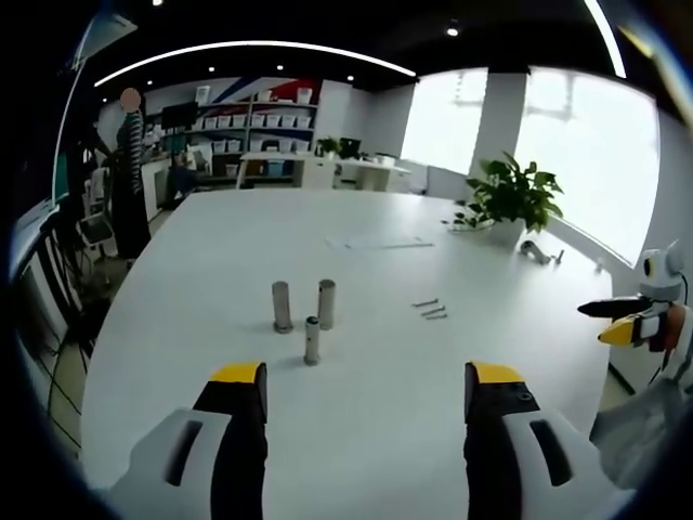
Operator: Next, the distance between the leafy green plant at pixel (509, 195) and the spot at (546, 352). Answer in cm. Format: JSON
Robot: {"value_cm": 63.8}
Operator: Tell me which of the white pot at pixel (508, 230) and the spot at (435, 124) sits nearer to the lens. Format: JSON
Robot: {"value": "white pot at pixel (508, 230)"}
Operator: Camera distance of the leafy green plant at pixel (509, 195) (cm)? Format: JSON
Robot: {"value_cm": 71.1}
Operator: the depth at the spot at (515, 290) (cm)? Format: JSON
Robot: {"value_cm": 46.8}
